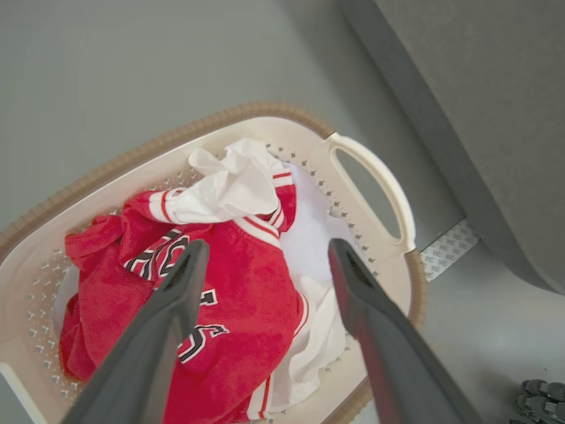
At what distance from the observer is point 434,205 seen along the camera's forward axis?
1.495 ft

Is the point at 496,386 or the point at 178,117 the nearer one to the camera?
the point at 178,117

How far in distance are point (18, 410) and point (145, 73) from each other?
40.3cm

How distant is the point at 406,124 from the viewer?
1.544 feet

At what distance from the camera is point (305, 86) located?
1.449ft

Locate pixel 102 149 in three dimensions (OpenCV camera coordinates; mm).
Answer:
(-213, -75, 341)

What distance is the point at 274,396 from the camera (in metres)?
0.240

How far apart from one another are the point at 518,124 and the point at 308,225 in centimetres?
21.9

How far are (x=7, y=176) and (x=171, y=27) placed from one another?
0.279 metres

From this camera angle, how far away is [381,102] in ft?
1.538

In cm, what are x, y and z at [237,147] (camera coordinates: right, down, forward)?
(-3.6, -5.1, 23.7)

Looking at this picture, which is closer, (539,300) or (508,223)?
(508,223)

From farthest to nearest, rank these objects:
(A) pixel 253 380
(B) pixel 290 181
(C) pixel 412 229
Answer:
1. (B) pixel 290 181
2. (C) pixel 412 229
3. (A) pixel 253 380

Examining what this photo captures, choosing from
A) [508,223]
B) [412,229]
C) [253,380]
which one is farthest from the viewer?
[508,223]

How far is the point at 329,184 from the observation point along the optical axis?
28.6 centimetres

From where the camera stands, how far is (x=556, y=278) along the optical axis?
0.332 meters

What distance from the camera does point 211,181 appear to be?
0.715 feet

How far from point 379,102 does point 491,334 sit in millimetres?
380

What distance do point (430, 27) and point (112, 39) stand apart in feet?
1.238

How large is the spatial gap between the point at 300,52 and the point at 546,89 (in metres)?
0.305

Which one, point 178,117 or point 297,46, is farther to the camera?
point 297,46

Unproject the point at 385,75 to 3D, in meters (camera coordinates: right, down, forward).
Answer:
(0.139, -0.185, 0.418)

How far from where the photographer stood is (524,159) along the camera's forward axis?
0.985 feet
